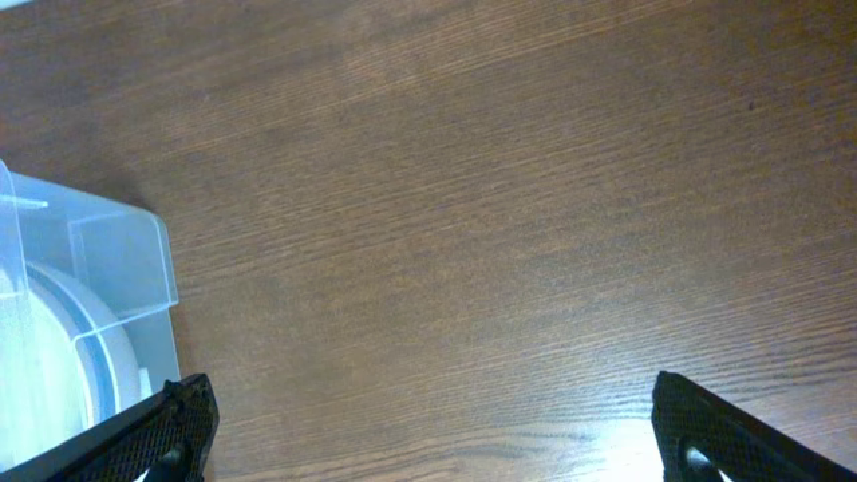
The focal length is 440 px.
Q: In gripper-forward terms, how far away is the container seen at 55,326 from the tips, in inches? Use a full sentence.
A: The remaining forward travel before the fingers are even with the container seen at 55,326 is 5.3 in.
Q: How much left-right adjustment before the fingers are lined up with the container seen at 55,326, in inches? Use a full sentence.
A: The off-center distance of the container seen at 55,326 from the gripper centerline is 8.5 in to the left.
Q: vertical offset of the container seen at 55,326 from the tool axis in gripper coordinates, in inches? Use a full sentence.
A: In gripper coordinates, the vertical correction needed to align with the container seen at 55,326 is 3.1 in down.
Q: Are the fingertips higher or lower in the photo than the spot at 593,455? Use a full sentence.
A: The fingertips are higher in the photo.
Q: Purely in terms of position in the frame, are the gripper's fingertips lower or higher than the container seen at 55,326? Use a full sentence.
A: In the frame, the gripper's fingertips appear lower than the container seen at 55,326.
